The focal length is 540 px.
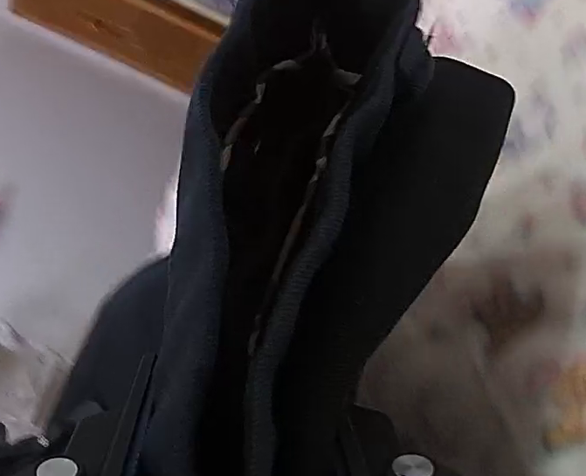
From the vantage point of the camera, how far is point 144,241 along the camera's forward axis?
2945 millimetres

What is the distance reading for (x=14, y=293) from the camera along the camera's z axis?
8.036 ft

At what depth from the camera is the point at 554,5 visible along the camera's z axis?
0.218m

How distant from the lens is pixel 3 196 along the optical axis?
2.649m

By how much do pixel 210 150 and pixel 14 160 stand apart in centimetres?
313.5

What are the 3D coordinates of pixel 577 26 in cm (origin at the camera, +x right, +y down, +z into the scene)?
(12.6, -9.0, 19.8)

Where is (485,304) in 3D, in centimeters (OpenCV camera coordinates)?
(7.1, 2.4, 19.0)

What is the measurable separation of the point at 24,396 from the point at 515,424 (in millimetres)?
2334

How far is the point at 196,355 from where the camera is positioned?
90 millimetres

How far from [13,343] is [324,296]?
7.881 ft

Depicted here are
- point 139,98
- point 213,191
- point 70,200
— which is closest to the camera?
point 213,191

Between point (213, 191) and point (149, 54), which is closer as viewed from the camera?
point (213, 191)

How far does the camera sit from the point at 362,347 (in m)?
0.093

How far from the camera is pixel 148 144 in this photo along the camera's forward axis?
10.740ft

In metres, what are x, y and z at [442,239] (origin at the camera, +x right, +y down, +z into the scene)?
(0.029, 0.000, 0.102)

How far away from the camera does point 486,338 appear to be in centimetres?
18.1

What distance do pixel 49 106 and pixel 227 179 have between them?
3.410 metres

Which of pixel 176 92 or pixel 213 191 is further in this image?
pixel 176 92

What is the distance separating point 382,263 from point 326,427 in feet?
0.101

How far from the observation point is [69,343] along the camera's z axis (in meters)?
2.473

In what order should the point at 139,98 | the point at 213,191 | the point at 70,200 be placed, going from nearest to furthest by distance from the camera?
the point at 213,191, the point at 70,200, the point at 139,98

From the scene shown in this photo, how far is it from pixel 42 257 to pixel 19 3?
183.9 centimetres
